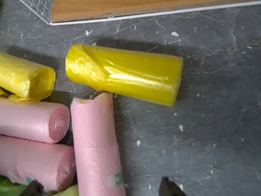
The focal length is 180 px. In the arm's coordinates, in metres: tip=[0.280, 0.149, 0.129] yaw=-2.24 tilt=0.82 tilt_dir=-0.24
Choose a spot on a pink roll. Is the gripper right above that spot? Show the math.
Pink roll: pixel (96, 148)
Going straight down, the gripper lands at: (146, 163)
Error right in the picture ≈ -0.044 m
Error up in the picture ≈ 0.015 m
Picture right, in the arm's axes = (cos(yaw), sin(yaw)) = (cos(-2.24), sin(-2.24)) = (-0.620, -0.784)
Picture up, in the arm's axes = (-sin(yaw), cos(yaw)) = (0.784, -0.620)
Move = error right · picture right + error up · picture up = -0.044 · (-0.620, -0.784) + 0.015 · (0.784, -0.620) = (0.039, 0.025) m
Goal = tip + move = (0.280, 0.149) + (0.039, 0.025) = (0.319, 0.174) m
Length of the move = √(0.039² + 0.025²) = 0.046 m
Lined up (within 0.02 m)? 0.046 ≥ 0.02, so no
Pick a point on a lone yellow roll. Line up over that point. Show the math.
Lone yellow roll: pixel (123, 73)
Going straight down, the gripper lands at: (146, 163)
Error right in the picture ≈ -0.011 m
Error up in the picture ≈ 0.086 m
Picture right, in the arm's axes = (cos(yaw), sin(yaw)) = (cos(-2.24), sin(-2.24)) = (-0.620, -0.784)
Picture up, in the arm's axes = (-sin(yaw), cos(yaw)) = (0.784, -0.620)
Move = error right · picture right + error up · picture up = -0.011 · (-0.620, -0.784) + 0.086 · (0.784, -0.620) = (0.074, -0.045) m
Goal = tip + move = (0.280, 0.149) + (0.074, -0.045) = (0.354, 0.104) m
Length of the move = √(0.074² + (-0.045)²) = 0.087 m
Lined up already (within 0.02 m)? 0.087 ≥ 0.02, so no
